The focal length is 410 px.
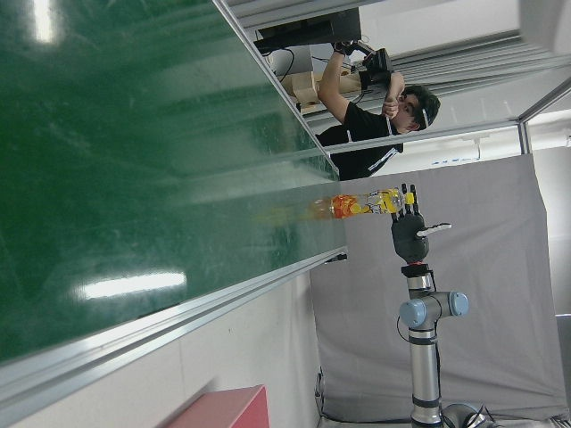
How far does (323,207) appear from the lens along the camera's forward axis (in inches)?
39.21

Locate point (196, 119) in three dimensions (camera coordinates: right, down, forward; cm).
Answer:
(-6.4, -6.7, 29.3)

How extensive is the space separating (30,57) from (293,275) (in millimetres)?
436

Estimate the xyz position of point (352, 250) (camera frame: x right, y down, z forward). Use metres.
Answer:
(0.271, 0.151, 1.700)

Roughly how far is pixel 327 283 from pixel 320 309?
0.117 metres

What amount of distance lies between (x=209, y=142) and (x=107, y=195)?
0.137m

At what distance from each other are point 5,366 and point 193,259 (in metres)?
0.135

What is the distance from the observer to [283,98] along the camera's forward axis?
0.640m

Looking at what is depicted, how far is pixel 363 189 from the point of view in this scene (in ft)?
5.590

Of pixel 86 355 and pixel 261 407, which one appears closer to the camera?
pixel 86 355

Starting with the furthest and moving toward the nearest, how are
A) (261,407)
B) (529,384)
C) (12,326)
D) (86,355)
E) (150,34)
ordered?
(529,384) > (261,407) > (150,34) > (86,355) > (12,326)

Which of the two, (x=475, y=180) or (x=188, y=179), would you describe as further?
(x=475, y=180)

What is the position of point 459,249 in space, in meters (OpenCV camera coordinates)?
(0.673, 0.140, 1.613)

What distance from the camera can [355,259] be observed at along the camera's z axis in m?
1.696

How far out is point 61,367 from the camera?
151 mm

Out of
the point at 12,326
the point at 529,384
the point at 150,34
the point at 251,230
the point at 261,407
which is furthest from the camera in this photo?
the point at 529,384

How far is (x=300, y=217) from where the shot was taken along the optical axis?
67.8 cm

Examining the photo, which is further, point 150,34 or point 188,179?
point 188,179

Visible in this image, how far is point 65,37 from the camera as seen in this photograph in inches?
6.68

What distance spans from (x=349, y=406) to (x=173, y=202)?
1.665 metres

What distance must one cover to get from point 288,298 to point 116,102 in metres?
1.178

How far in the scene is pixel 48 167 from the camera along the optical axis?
0.153 m

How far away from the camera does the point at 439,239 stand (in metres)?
1.631
